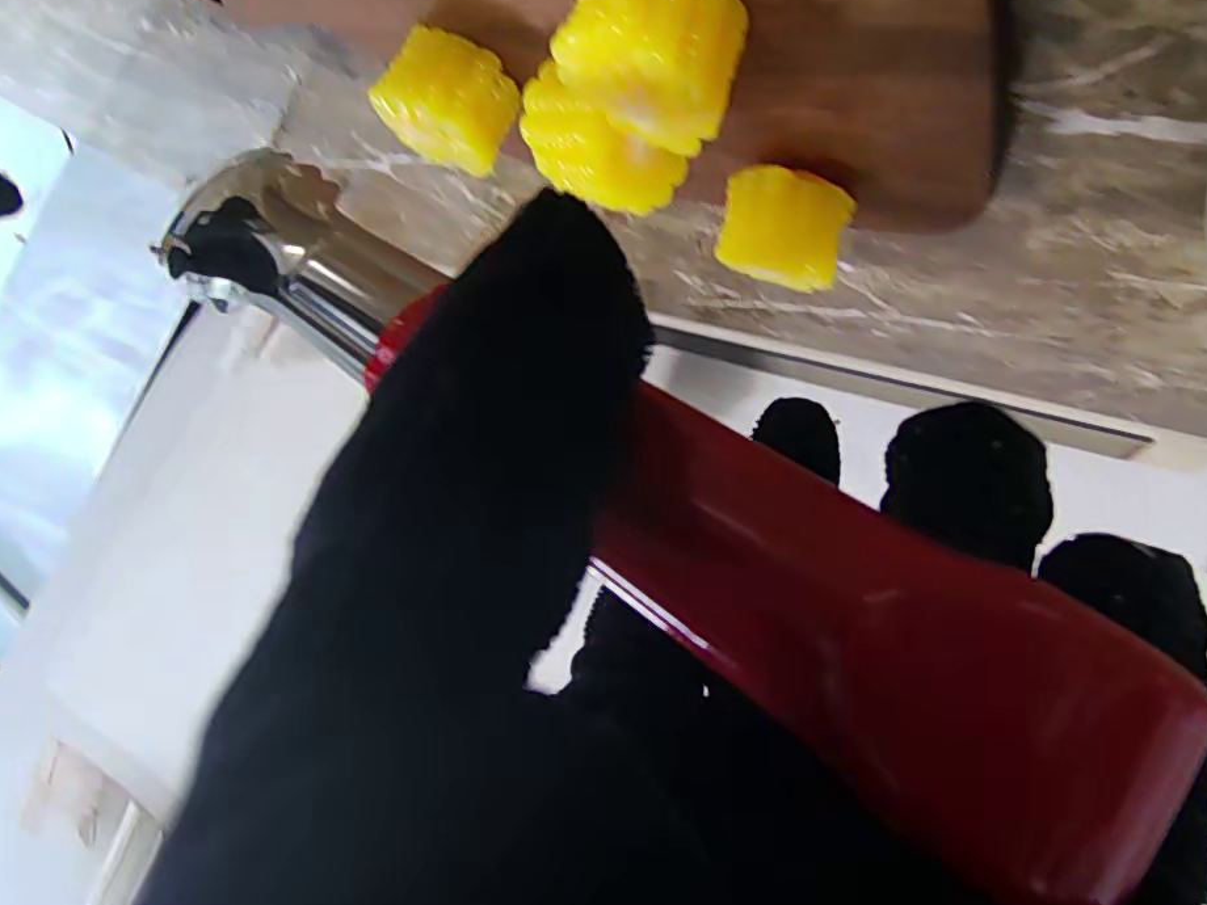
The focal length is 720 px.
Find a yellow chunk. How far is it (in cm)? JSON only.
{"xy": [442, 96], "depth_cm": 25.5}
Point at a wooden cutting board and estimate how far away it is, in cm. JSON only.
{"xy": [862, 96], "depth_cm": 20.8}
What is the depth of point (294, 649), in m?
0.062
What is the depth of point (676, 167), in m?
0.241
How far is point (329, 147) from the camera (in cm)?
47.2
